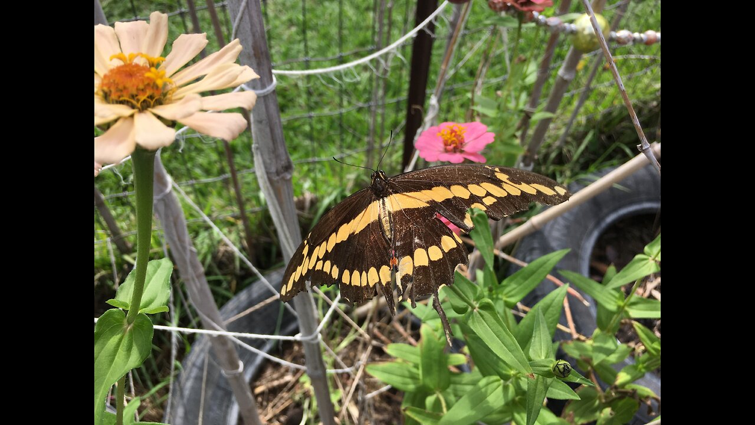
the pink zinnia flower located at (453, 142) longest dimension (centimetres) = 4.9
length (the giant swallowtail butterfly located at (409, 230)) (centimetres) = 14.0
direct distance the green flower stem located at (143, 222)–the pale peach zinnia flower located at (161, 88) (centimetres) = 4.7
